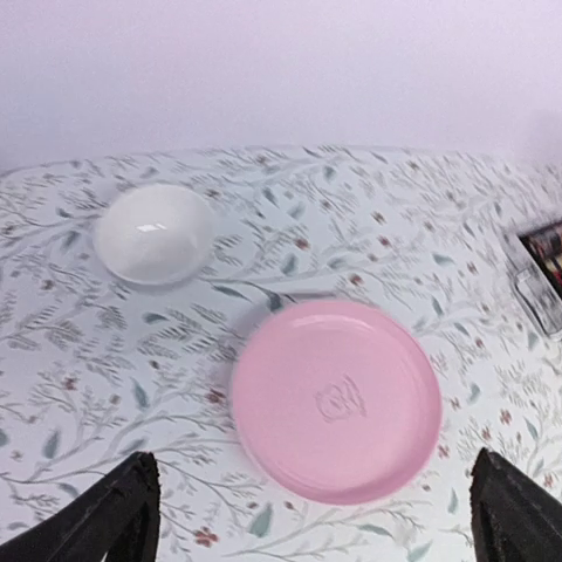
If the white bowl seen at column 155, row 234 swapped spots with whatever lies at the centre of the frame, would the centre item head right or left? Left.
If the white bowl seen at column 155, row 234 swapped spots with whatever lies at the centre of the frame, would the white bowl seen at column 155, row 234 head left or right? Right.
